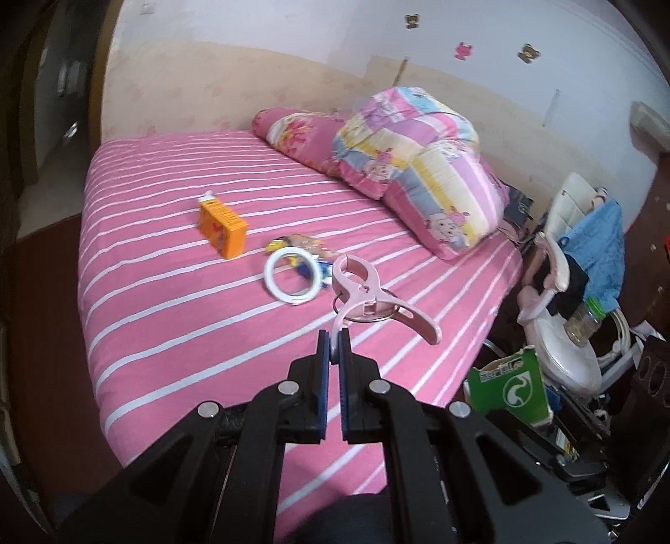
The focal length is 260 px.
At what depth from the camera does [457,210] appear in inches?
25.64

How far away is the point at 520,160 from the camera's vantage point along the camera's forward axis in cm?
128.8

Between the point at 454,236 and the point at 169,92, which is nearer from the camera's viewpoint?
the point at 454,236

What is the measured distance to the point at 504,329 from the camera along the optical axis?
47.29 inches

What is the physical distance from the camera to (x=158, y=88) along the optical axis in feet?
3.021

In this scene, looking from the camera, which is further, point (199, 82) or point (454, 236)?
point (199, 82)

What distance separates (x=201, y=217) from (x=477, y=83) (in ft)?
6.539

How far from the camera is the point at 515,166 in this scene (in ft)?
4.361

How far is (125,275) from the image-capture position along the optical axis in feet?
1.113

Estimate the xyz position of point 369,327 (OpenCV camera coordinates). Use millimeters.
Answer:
(63, 95, 442)

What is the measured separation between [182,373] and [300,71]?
2.002 metres

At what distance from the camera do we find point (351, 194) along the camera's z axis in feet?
2.870

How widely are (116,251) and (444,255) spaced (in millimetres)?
827

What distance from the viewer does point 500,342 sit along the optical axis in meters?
1.193

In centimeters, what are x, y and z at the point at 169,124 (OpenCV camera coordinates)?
(-99.4, -89.6, 113.7)

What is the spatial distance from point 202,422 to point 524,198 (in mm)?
1747

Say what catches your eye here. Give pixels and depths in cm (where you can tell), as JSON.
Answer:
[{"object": "pink clothes clip", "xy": [363, 295], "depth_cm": 13.3}, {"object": "crinkly snack wrapper", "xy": [308, 247], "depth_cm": 49.7}, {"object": "pillow", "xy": [302, 134], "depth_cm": 95.5}, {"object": "folded quilt", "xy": [423, 176], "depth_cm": 68.6}, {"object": "white tape ring", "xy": [291, 276]}, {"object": "orange box", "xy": [222, 228], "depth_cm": 42.9}]

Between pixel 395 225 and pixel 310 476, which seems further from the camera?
pixel 395 225
